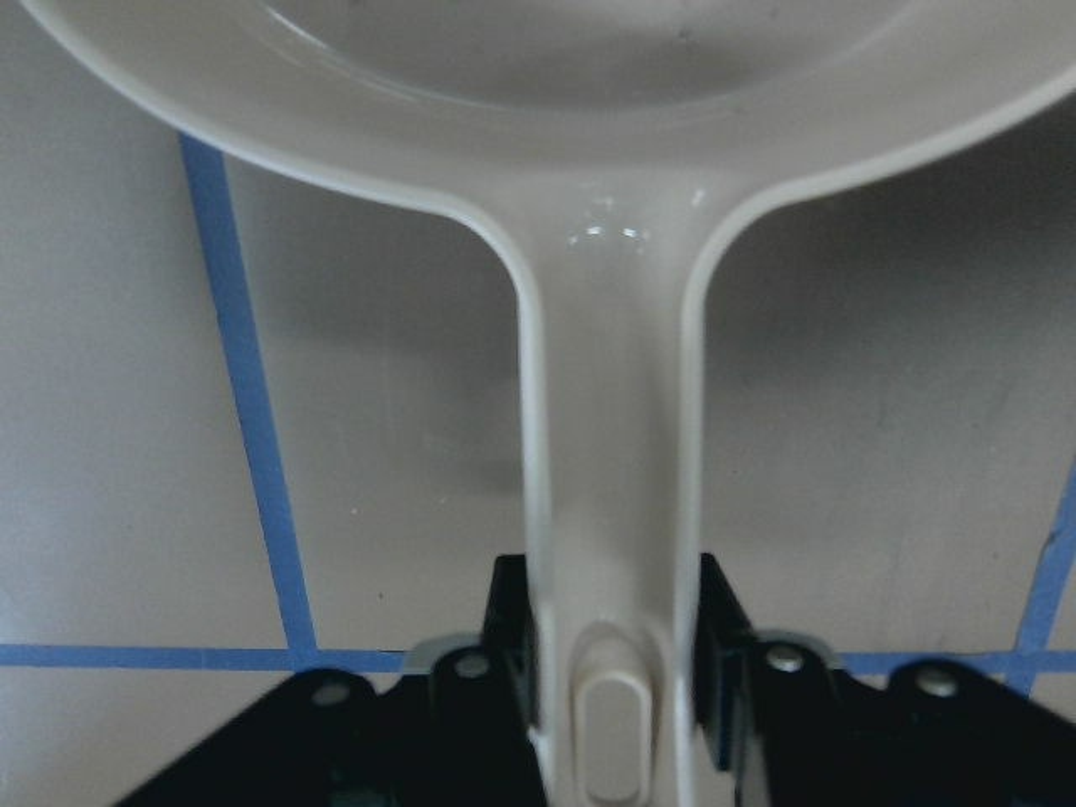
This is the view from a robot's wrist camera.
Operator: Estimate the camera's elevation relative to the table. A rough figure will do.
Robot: approx. 20 cm
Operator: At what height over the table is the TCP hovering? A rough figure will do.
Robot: approx. 7 cm
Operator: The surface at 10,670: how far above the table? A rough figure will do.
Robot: approx. 0 cm
